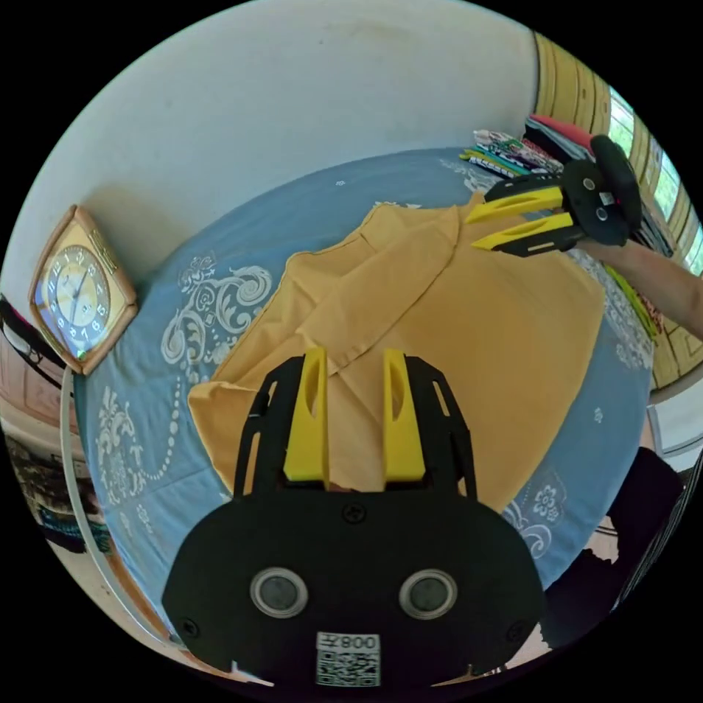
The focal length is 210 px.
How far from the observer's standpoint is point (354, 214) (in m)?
0.393

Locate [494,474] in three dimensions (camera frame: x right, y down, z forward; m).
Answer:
(0.172, 0.147, 0.185)

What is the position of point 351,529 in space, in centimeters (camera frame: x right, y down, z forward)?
(0.0, 4.6, 4.2)

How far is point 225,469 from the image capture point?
0.203m

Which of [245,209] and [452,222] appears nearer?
[452,222]

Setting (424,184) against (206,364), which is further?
(424,184)

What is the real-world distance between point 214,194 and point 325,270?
0.508 meters

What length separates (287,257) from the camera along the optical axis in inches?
14.13

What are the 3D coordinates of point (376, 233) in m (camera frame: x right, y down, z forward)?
(0.046, -0.215, 0.342)

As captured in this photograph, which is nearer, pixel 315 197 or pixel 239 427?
pixel 239 427

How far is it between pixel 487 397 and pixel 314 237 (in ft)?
1.311

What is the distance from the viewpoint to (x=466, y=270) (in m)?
0.287

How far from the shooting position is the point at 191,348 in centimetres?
31.1

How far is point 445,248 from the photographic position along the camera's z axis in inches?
11.69

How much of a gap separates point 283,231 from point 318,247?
4.57 inches

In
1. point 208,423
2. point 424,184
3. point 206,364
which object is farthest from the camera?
point 424,184

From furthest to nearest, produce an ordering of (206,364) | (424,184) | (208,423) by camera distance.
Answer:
1. (424,184)
2. (206,364)
3. (208,423)

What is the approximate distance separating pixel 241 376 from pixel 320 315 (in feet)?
0.458

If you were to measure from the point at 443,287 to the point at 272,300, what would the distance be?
0.257 m

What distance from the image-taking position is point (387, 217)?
1.129ft

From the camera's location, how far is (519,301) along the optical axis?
25.8 cm

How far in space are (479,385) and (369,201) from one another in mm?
446

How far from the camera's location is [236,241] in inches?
16.10
